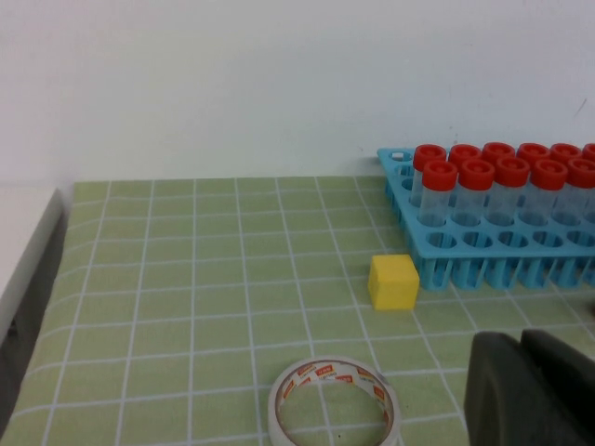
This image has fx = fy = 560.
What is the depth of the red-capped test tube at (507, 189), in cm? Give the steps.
Real size: about 6.4 cm
Opposite edges: (501, 225), (514, 158)
Size in pixels = sqrt((514 - 501)^2 + (225 - 158)^2) = 68 px
Distance = focal length * real size / size in pixels = 560 * 6.4 / 68 = 52.7 cm
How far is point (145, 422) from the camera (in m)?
0.392
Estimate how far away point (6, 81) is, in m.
0.581
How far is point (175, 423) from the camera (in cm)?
39.2
